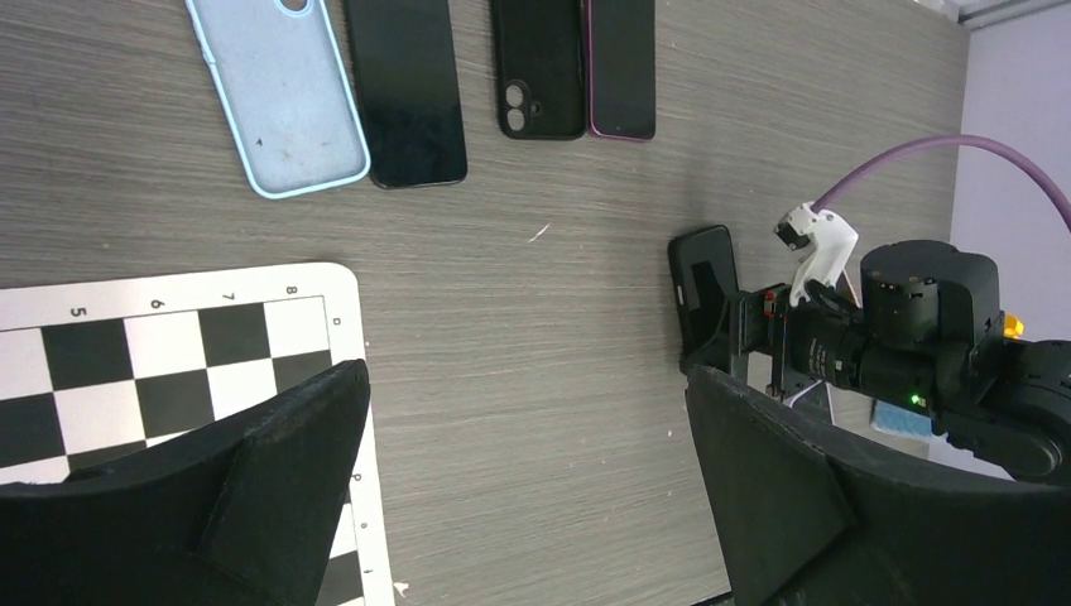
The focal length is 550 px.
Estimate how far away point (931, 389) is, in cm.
35.7
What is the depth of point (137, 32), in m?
0.306
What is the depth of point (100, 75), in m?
0.299
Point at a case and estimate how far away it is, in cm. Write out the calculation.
Pixel: (269, 49)
Edge pixels: (222, 106), (342, 68)
Size in pixels = sqrt((342 - 222)^2 + (106 - 68)^2) = 126 px
Actual size: about 7.8 cm
Depth = focal length * actual size / size in pixels = 550 * 7.8 / 126 = 34.0 cm
